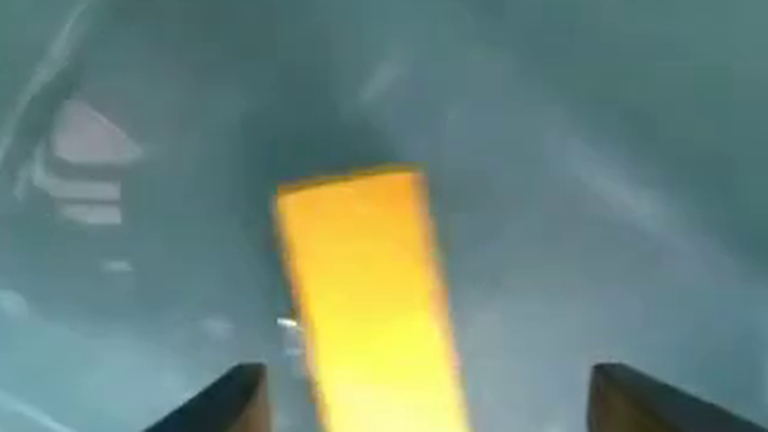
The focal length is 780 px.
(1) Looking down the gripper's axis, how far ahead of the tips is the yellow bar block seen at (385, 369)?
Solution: approx. 27mm
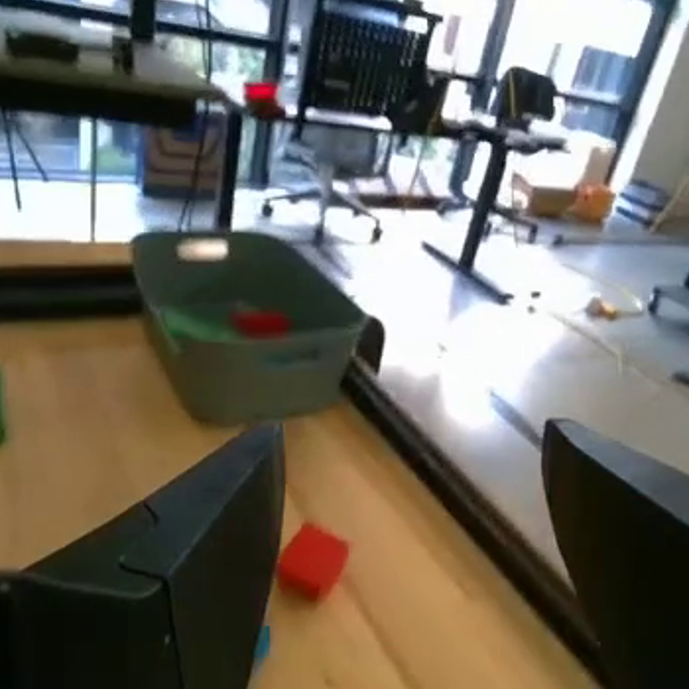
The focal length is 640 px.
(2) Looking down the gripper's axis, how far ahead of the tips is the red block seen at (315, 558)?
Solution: approx. 185mm
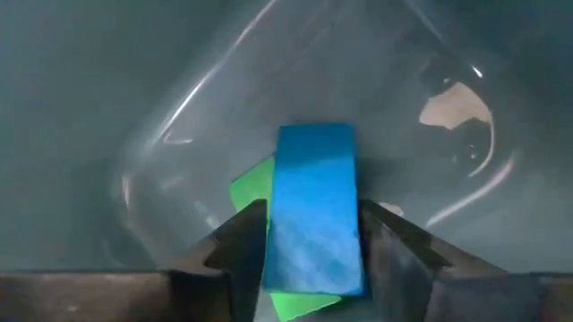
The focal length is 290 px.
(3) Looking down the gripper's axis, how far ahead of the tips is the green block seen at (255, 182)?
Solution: approx. 24mm
